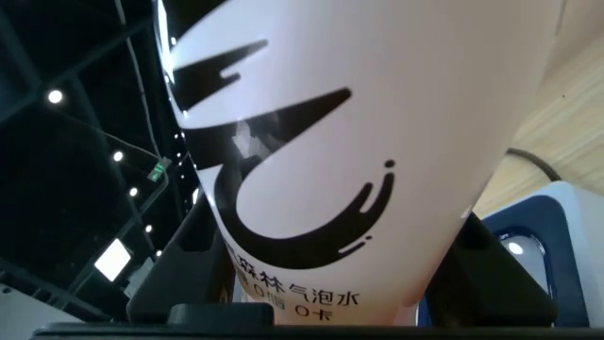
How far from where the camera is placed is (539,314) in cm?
6.4

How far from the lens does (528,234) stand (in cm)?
11.3

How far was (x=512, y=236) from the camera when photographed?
0.400 feet
